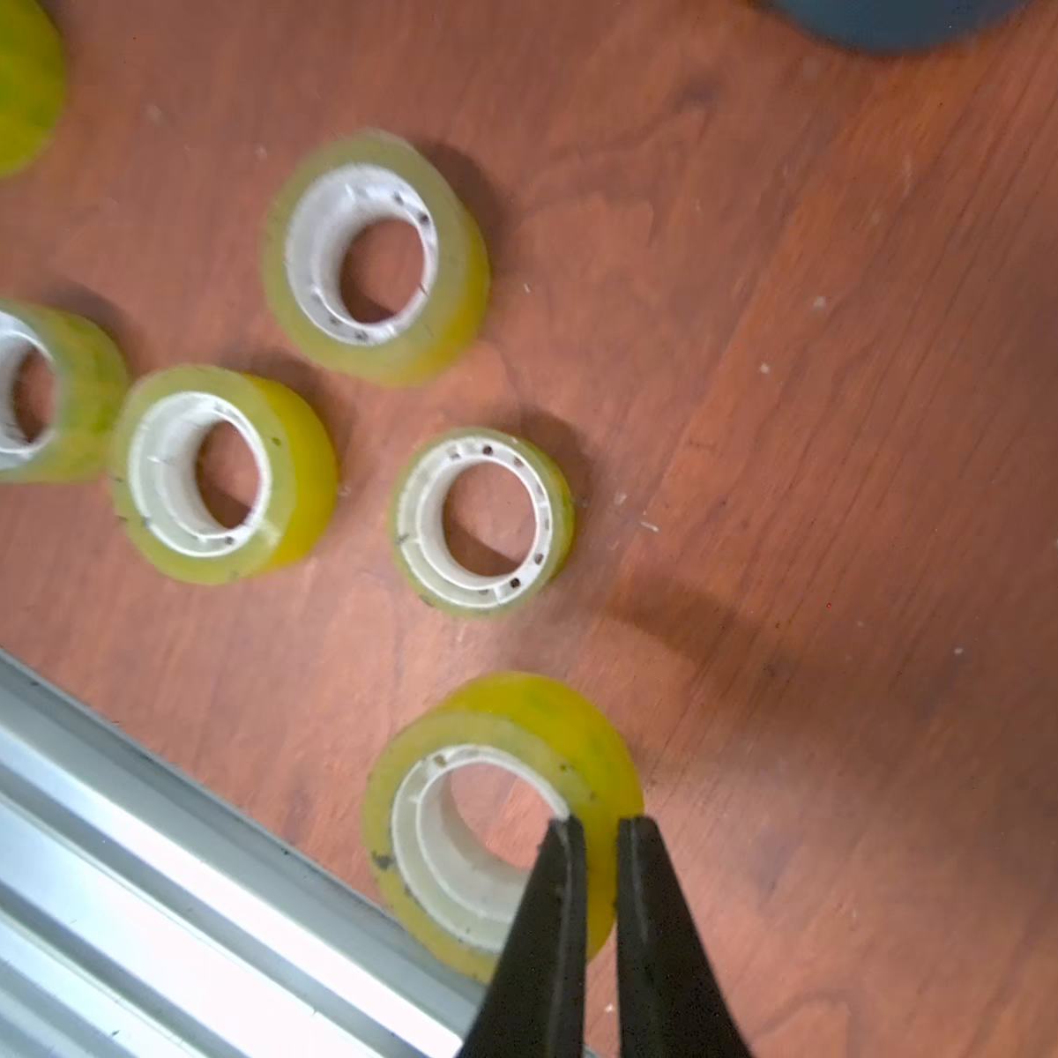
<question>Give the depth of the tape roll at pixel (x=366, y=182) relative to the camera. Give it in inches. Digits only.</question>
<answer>5.2</answer>
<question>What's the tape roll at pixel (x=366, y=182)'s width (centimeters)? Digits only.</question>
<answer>4.7</answer>
